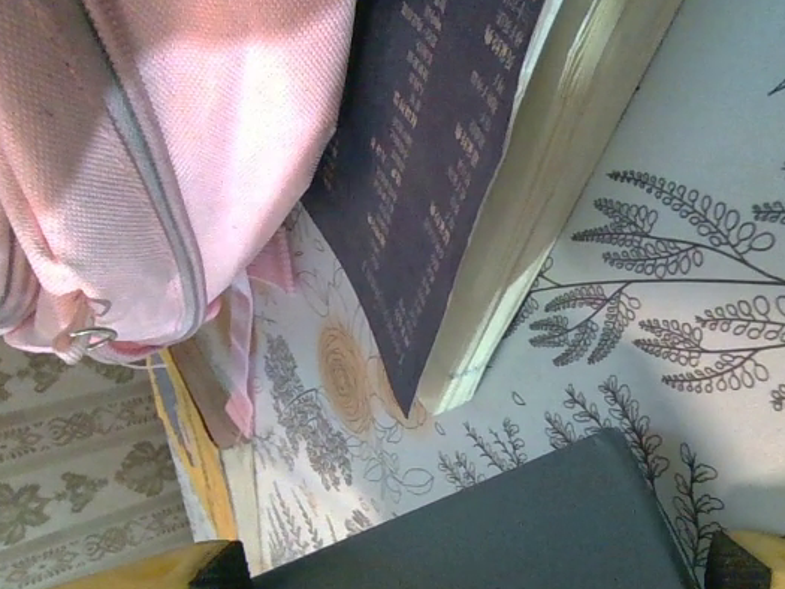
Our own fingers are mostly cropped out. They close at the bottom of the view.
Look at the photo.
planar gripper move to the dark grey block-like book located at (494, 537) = Right: 0.3cm, up: 0.2cm
